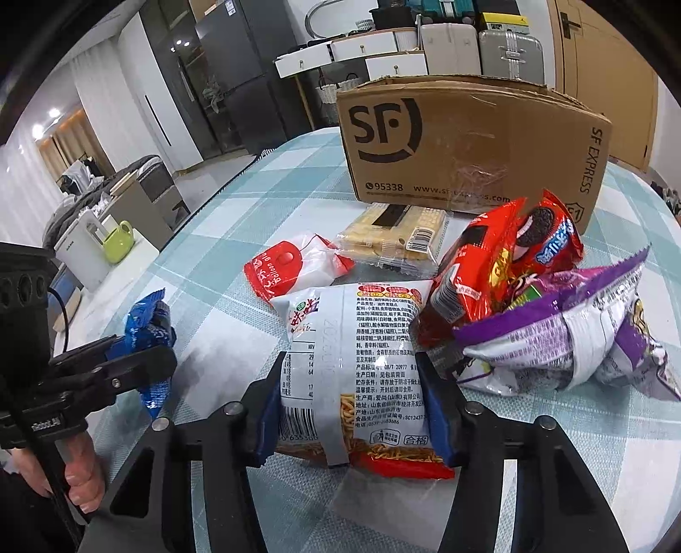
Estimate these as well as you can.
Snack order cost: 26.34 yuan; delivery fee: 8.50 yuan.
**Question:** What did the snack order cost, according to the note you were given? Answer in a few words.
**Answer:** 26.34 yuan

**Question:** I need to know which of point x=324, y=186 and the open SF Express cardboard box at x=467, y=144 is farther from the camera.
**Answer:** Point x=324, y=186.

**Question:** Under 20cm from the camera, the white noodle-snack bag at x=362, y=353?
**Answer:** Yes.

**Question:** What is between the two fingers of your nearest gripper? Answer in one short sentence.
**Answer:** A mostly white snack bag with printed text and a barcode is between the fingers.

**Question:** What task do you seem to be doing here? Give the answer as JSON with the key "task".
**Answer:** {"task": "picking up packaged snacks from a table"}

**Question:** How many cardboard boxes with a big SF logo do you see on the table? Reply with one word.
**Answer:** One

